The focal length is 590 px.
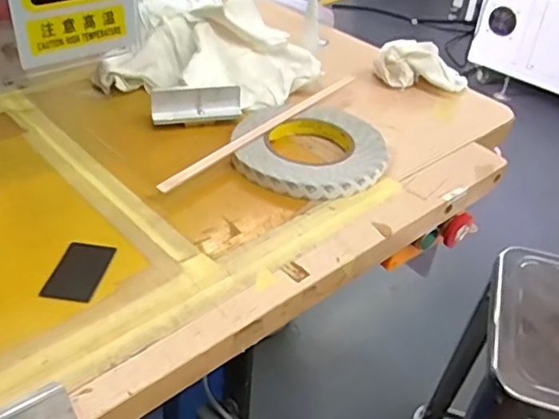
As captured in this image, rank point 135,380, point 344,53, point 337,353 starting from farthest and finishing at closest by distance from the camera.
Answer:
point 337,353 → point 344,53 → point 135,380

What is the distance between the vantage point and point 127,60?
0.636 meters

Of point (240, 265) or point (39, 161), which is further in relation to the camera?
point (39, 161)

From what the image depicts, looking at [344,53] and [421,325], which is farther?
[421,325]

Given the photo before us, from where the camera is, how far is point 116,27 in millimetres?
393

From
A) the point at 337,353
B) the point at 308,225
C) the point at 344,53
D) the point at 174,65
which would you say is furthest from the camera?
the point at 337,353

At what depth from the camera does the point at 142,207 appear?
481mm

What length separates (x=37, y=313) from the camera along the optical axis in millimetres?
383

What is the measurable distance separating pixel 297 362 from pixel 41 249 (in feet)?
3.498

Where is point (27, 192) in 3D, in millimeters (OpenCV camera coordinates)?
(-205, -14, 482)

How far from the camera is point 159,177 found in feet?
1.690

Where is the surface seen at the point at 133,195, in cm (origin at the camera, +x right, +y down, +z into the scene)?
(-12.2, -1.2, 49.1)

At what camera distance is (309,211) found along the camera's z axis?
49.4 cm

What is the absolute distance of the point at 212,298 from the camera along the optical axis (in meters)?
0.412

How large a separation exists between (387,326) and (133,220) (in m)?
1.235

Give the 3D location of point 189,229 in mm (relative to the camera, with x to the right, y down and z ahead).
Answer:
(-71, 15, 467)

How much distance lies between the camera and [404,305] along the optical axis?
1.609m

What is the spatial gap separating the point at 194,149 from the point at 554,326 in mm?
531

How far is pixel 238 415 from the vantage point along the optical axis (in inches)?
26.18

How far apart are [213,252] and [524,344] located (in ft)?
1.552

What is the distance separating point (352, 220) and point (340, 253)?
4.1 cm

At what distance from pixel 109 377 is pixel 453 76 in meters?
0.505

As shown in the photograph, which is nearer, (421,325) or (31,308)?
(31,308)
